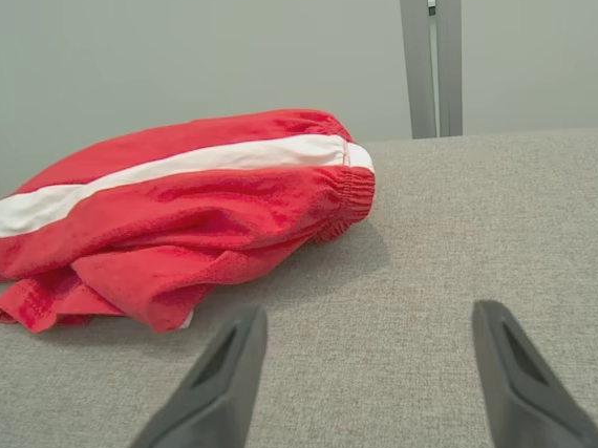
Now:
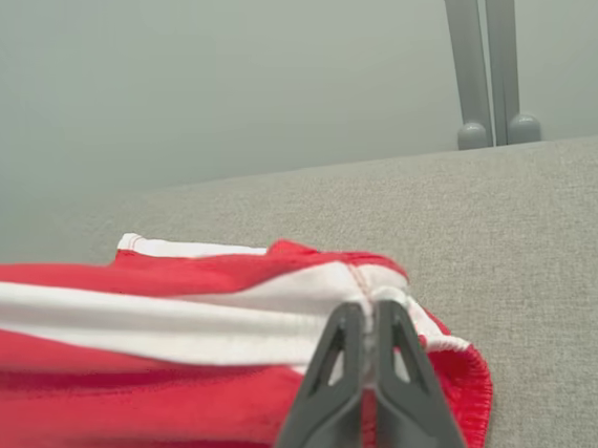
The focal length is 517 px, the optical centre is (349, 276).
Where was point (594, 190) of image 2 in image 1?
[529, 155]
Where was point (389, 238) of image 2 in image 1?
hidden
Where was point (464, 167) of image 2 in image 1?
[420, 144]
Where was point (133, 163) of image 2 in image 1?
hidden
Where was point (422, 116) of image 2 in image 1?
[376, 133]
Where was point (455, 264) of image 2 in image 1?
[416, 199]
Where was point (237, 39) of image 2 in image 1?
[211, 47]
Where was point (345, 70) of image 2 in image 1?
[309, 85]
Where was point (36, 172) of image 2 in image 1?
out of view
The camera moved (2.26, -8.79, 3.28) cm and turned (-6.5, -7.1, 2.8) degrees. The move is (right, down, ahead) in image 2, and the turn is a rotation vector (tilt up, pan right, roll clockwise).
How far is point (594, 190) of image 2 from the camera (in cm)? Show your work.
Same point in image 1: (529, 155)
Lens distortion: small
Corrected for the turn = (529, 155) rotated by (6.5, 7.1, -2.8) degrees = (604, 71)
Parallax in y = 71 - 190 = -119 px
Pixels from centre = 71 - 276 = -205 px
Depth = (focal length × move down - pixels from centre × move ahead) / parallax = (517 × (-8.79) - (-205) × 3.28) / (-119) = (-4544.43 - (-672.4)) / (-119) = -3872.03 / (-119) = 32.5 cm
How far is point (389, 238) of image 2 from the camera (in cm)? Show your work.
Same point in image 1: hidden, so can't triangulate
Depth ≈ 33.7 cm
